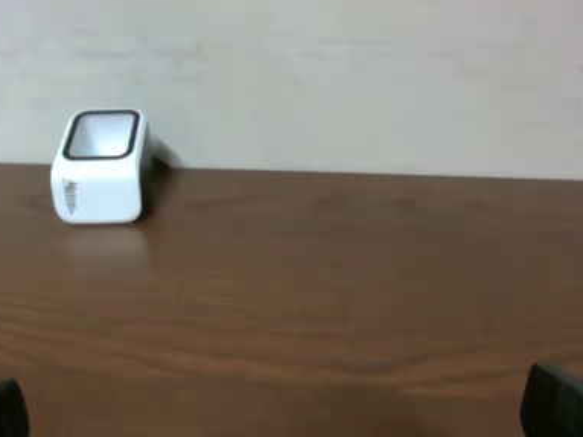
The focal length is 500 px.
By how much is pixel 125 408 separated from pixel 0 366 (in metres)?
0.101

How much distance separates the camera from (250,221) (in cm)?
50.5

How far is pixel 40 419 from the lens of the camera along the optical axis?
0.286m

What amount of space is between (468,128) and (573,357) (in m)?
0.305

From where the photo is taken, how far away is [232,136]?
601 mm

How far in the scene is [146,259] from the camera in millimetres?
441

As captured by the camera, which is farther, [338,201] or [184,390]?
[338,201]

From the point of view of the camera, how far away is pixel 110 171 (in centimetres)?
46.2

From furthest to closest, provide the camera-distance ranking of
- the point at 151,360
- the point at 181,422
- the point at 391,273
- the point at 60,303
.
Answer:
the point at 391,273 > the point at 60,303 > the point at 151,360 > the point at 181,422

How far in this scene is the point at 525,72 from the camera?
0.544m

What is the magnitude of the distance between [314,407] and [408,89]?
0.384m

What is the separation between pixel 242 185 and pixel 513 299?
31.5cm

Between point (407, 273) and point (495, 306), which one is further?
point (407, 273)

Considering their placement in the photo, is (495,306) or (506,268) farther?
(506,268)

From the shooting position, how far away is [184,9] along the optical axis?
53.4 centimetres

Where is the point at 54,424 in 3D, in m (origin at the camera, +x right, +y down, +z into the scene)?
(-0.142, 0.123, 0.283)

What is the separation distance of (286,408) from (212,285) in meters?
0.140

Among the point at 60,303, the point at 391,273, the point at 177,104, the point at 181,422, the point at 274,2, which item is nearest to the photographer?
the point at 181,422

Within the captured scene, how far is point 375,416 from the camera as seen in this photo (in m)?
0.298

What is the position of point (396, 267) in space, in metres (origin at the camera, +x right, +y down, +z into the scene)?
(0.092, 0.043, 0.441)

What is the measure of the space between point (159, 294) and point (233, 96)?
27.5 cm

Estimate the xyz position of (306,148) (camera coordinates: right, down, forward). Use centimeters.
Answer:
(1.7, -8.4, 60.2)

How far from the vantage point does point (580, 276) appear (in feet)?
1.421
